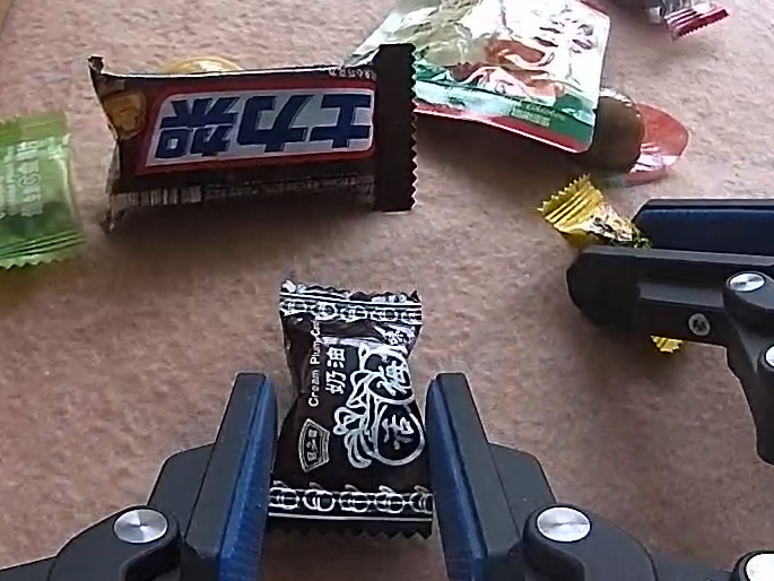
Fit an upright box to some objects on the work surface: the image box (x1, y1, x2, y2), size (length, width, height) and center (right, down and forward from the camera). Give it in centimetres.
1. snickers chocolate bar: [89, 44, 415, 228]; [7.5, 2.9, 3.0]; [-2.7, -3.4, 15.2] cm

